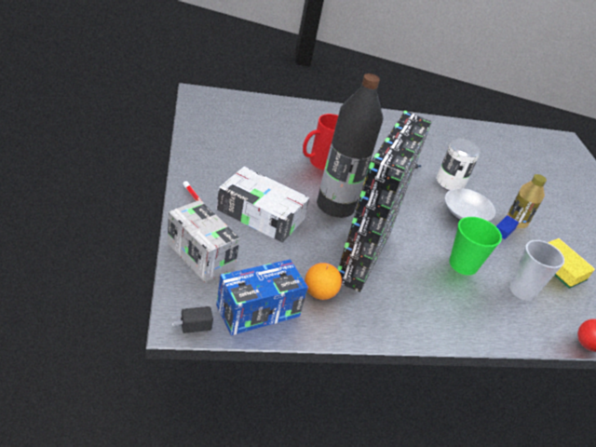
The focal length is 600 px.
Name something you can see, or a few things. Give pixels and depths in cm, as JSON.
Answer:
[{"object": "bowl", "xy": [469, 204], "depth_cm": 140.7}, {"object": "box", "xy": [262, 204], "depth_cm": 118.4}]

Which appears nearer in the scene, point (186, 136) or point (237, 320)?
point (237, 320)

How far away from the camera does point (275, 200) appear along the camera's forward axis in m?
1.200

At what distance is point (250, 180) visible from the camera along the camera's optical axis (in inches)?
48.66

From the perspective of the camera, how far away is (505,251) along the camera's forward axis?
1.302 metres

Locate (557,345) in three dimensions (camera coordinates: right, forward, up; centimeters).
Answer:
(49.1, 111.5, -23.2)

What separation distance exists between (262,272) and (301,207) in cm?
22.9

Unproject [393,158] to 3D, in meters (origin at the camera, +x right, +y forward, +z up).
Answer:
(0.155, 0.973, 0.106)

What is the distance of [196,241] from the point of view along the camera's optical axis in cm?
105.0

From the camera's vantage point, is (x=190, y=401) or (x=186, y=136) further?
(x=190, y=401)

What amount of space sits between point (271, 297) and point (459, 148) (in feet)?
2.142

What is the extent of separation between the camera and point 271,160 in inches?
55.28

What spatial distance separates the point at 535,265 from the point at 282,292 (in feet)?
1.643

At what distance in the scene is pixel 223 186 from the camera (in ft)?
3.951

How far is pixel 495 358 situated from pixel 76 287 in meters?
1.498

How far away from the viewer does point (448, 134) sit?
165.3cm

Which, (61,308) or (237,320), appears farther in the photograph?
(61,308)

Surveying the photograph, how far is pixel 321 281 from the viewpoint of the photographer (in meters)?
1.060
